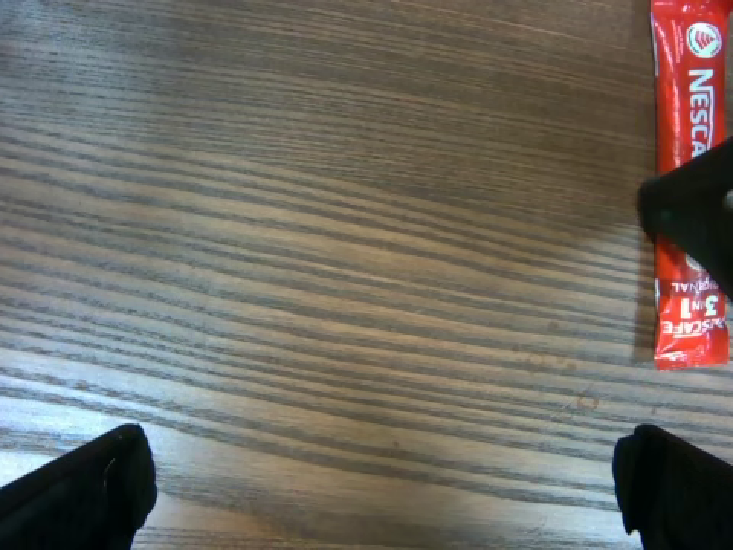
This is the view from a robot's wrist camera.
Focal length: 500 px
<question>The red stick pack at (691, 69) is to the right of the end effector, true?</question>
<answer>yes</answer>
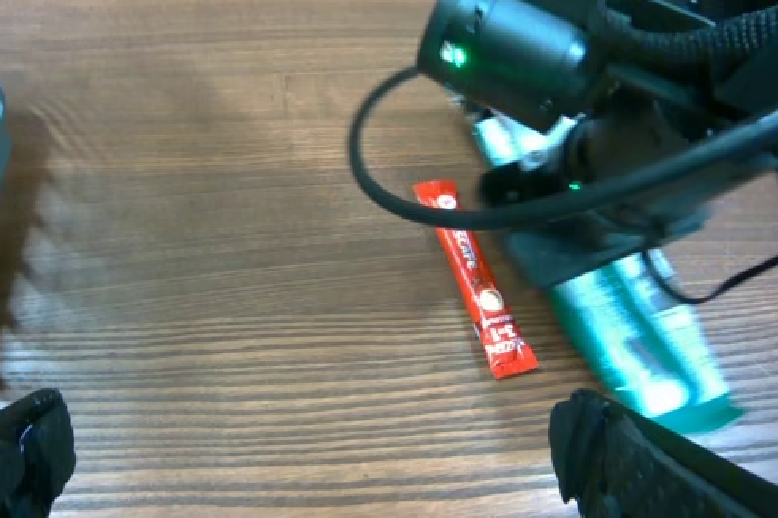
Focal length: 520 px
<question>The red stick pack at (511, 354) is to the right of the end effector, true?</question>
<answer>yes</answer>
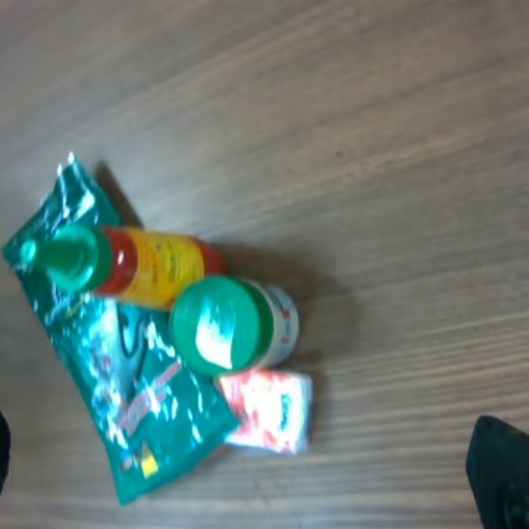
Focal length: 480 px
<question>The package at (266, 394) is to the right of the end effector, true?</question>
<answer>yes</answer>
